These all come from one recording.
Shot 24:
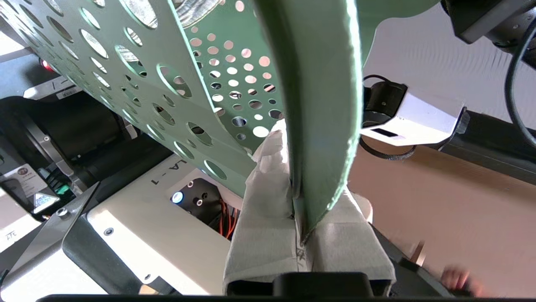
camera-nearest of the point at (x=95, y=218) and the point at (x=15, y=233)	the point at (x=95, y=218)
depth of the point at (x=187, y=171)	34 cm
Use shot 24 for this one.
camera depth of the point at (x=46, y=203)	38 cm
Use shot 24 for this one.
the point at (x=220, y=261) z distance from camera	25 cm
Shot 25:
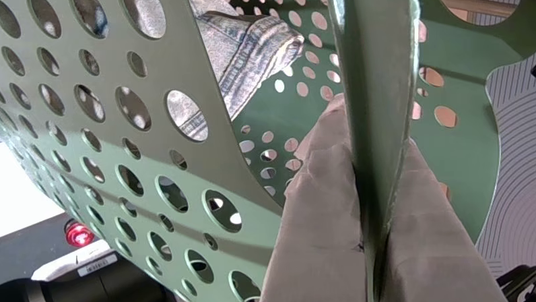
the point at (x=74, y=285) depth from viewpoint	57 cm
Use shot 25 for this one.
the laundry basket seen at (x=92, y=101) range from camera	20 cm
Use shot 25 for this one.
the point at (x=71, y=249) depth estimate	52 cm
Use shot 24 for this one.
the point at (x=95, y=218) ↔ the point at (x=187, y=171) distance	11 cm
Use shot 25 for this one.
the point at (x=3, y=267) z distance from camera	49 cm
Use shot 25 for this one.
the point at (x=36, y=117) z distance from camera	26 cm
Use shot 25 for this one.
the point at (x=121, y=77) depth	17 cm
